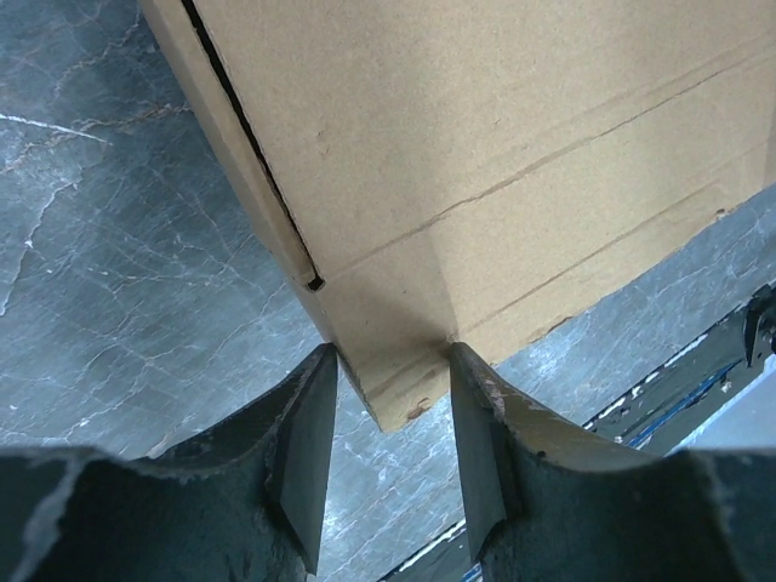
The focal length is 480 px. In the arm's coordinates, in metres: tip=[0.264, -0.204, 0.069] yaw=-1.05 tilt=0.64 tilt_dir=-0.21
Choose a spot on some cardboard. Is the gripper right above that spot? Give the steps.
Cardboard: pixel (454, 169)
Where the gripper would land: (387, 351)
Gap right in the image ≈ 0.013 m
Gap up in the image ≈ 0.057 m
Image right, in the arm's axes = (cos(yaw), sin(yaw)) = (cos(-1.05), sin(-1.05)) = (0.498, -0.867)
Image up, in the arm's axes = (-sin(yaw), cos(yaw)) = (0.867, 0.498)
Move = gap right * image right + gap up * image up = 0.013 * (0.498, -0.867) + 0.057 * (0.867, 0.498) = (0.056, 0.017) m
New position = tip + move = (0.264, -0.204) + (0.056, 0.017) = (0.320, -0.187) m
Length of the move = sqrt(0.056^2 + 0.017^2) = 0.059 m
Lined up (within 0.02 m)? 0.059 >= 0.02, so no
